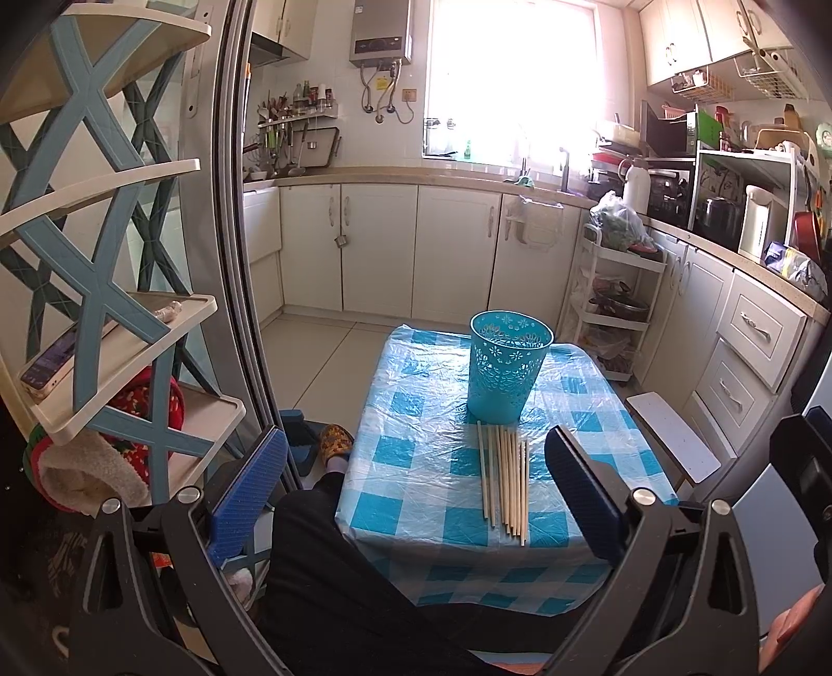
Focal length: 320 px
- Work out how long the teal perforated utensil holder is. (Unit: mm) Tell me briefly.
- close to 192mm
- The white rolling shelf cart at (590,252) — depth? (Unit: mm) Tell me briefly.
- 1119mm from the camera.
- With the gripper opened to 62mm, will the teal perforated utensil holder fit between the fingers? Answer yes or no.
- no
- Q: distance between the teal perforated utensil holder at (515,358) and the white rolling shelf cart at (590,252)? (Unit: mm) Tell me briefly.
- About 964mm apart.
